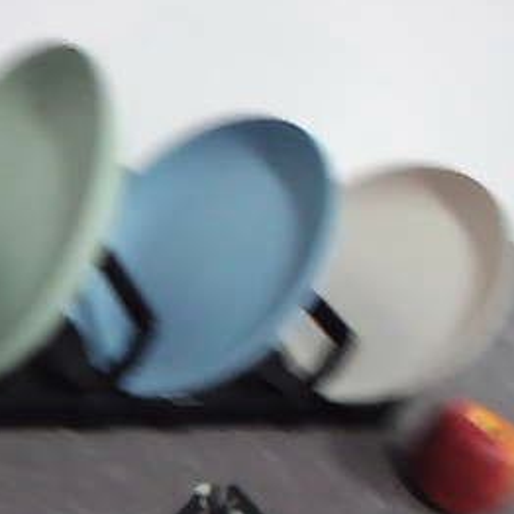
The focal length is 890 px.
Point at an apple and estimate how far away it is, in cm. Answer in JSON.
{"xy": [475, 462], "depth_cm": 56.6}
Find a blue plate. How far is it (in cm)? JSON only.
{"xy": [228, 218], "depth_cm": 54.3}
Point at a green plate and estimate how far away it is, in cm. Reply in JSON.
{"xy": [14, 197], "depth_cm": 49.3}
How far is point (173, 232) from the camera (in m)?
0.563
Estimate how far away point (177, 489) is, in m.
0.503
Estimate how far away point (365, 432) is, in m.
0.632
